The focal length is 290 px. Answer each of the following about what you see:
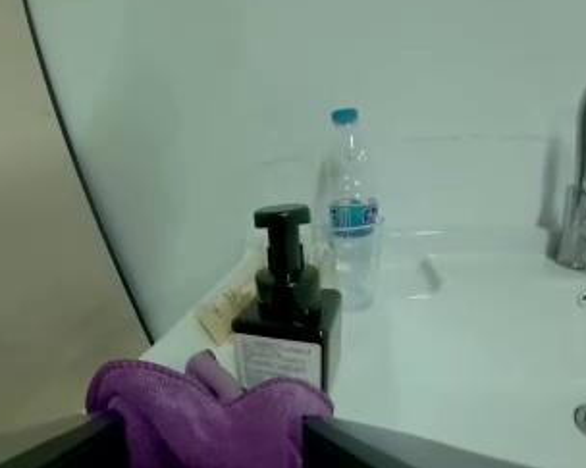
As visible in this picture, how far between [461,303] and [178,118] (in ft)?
1.666

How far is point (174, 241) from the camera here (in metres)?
0.537

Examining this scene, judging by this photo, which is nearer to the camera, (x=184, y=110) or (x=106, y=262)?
(x=184, y=110)

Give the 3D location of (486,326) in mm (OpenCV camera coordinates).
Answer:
(216, 92, 296)

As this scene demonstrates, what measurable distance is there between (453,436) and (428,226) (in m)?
0.318

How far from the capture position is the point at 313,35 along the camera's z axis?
1.346 ft

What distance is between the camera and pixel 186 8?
0.421 metres

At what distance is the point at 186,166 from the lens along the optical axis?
49.6cm

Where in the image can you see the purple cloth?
[207,459]

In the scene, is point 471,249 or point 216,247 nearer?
point 471,249

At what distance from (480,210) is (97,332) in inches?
28.20

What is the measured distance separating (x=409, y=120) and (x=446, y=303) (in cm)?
25.5

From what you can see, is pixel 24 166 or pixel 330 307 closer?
pixel 330 307

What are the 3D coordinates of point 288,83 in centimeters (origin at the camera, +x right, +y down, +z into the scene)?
(0.0, -22.9, 43.5)

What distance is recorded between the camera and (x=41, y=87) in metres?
0.468

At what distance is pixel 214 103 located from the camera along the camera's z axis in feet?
1.507

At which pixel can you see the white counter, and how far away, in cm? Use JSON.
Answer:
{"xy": [467, 370], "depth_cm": 24.5}

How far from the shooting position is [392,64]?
0.405m

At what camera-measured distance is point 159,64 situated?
0.454m

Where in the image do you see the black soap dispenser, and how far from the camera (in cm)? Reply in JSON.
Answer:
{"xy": [282, 322], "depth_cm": 18.9}
